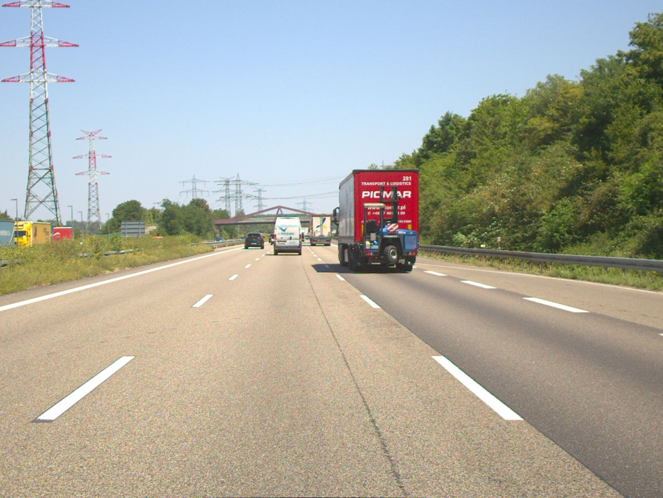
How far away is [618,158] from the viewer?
211 ft

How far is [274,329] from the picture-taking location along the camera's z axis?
72.8 feet

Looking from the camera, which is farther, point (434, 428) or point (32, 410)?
point (32, 410)

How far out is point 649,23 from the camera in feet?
219

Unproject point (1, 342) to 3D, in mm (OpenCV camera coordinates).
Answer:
(-4504, 1264, 19280)

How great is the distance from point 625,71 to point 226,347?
58.6 m

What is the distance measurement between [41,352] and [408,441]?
27.7 feet

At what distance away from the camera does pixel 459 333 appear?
2126 centimetres

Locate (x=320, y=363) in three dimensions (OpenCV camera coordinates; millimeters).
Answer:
(-124, 1325, 16593)

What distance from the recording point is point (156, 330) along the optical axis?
2190 cm

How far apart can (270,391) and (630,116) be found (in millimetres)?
51029

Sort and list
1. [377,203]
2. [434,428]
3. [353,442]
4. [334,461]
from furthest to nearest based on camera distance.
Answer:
[377,203]
[434,428]
[353,442]
[334,461]

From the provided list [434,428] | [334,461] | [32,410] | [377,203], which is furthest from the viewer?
[377,203]

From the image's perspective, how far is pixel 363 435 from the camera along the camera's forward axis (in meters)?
10.6

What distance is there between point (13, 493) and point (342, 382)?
6.46m

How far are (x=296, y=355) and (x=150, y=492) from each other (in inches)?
366

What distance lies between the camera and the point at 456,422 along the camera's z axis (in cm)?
1141

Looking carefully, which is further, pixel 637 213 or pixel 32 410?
pixel 637 213

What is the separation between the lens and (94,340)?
64.2 ft

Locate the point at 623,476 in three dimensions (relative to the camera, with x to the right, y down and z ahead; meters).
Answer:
(1.81, 1.40, 8.88)

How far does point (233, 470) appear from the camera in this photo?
908 cm

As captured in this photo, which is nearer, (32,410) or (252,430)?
(252,430)

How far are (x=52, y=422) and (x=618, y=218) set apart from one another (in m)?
50.0
